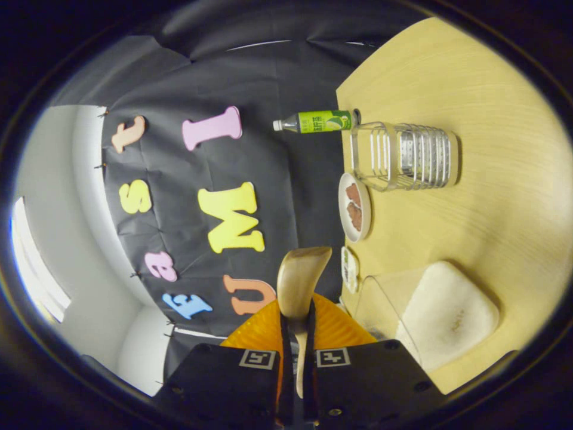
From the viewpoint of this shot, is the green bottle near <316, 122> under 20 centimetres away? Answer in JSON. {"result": false}
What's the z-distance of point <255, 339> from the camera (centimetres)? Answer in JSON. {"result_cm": 7.9}
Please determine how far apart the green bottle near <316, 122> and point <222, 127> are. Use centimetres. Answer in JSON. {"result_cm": 47.9}
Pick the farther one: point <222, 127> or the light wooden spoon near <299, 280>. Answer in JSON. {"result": "point <222, 127>"}
